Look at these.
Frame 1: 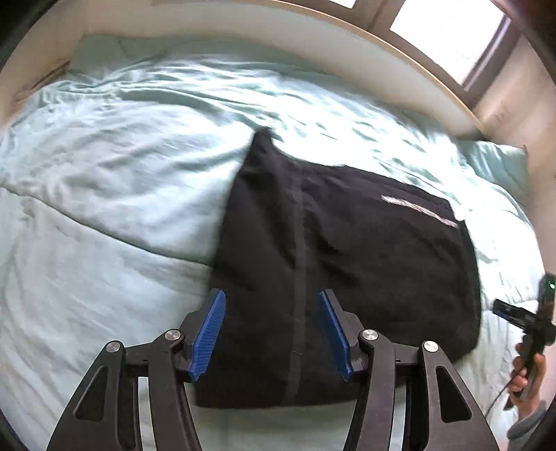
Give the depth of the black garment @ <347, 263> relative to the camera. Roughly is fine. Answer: ~22 centimeters
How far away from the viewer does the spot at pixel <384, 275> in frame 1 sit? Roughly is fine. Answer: ~21 centimeters
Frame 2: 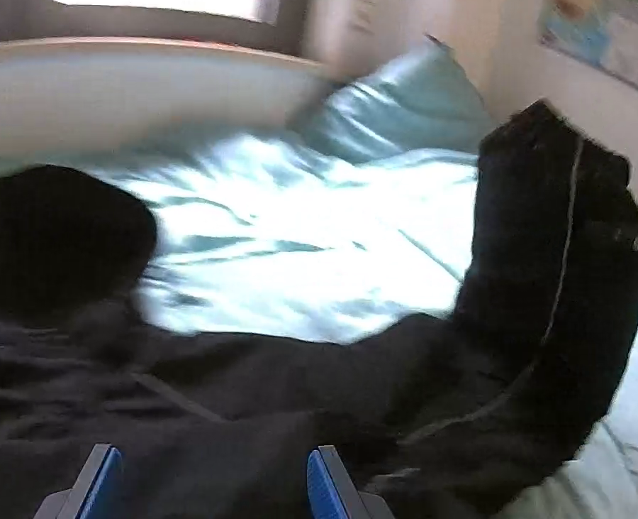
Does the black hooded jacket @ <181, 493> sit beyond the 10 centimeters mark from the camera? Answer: Yep
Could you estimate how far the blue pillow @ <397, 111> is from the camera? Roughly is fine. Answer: ~79 centimeters
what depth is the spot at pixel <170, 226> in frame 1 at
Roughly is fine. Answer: ~23 centimeters
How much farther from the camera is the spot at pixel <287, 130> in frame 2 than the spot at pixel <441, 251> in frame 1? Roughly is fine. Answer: 62 centimeters
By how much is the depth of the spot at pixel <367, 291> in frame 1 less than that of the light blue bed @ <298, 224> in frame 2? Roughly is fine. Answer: 44 centimeters
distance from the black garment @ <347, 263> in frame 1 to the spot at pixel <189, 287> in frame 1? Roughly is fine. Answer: ~17 centimeters
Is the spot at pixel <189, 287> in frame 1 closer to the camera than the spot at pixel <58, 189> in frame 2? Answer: Yep
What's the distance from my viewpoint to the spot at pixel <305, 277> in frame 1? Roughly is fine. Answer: ~21 centimeters
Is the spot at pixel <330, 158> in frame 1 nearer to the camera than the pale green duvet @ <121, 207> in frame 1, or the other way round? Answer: The pale green duvet @ <121, 207> in frame 1
